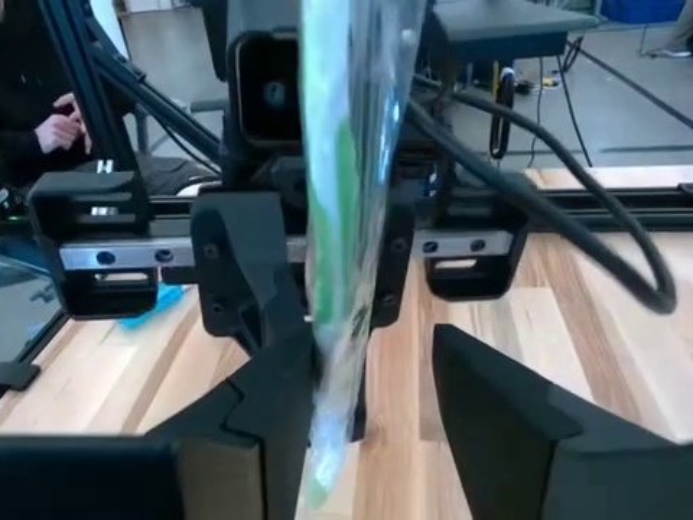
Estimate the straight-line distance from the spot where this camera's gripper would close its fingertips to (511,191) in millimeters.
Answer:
88

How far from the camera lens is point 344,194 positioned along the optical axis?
96 mm

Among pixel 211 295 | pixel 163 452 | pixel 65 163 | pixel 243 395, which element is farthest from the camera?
pixel 65 163

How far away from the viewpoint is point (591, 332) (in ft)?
1.378

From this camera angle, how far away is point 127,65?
1.652ft

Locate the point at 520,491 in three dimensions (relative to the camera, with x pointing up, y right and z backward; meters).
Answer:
(-0.033, 0.025, -0.067)

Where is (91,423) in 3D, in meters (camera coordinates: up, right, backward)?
(-0.133, -0.207, -0.370)

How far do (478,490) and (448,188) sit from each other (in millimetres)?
121

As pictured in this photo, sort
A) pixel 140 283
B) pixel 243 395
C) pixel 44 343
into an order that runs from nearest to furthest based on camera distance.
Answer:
pixel 243 395, pixel 140 283, pixel 44 343

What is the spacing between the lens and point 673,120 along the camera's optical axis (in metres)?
3.041

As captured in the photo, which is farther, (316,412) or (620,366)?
(620,366)

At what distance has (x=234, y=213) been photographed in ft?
0.485

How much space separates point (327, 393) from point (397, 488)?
0.800ft

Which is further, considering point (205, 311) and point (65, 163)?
point (65, 163)

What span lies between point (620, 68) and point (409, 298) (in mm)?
4532

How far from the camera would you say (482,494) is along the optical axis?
3.13 inches

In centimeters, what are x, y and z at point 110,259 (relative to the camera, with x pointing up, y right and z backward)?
(0.0, -8.6, -16.6)

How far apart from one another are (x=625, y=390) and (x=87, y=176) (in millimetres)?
393

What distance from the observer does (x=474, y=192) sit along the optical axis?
7.17 inches

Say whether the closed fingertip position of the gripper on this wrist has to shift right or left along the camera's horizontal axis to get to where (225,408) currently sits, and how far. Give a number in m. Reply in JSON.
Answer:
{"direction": "left", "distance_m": 0.023}

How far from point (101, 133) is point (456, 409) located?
577mm

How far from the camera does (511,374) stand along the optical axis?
7.8 cm

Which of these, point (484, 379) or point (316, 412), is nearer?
point (484, 379)

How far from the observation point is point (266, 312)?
0.132 metres

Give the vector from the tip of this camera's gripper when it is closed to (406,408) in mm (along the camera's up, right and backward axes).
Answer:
(-97, 40, -257)

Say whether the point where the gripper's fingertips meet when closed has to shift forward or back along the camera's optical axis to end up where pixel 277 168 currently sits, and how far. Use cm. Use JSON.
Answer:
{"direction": "forward", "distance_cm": 5.8}

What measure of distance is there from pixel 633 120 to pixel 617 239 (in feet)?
10.247
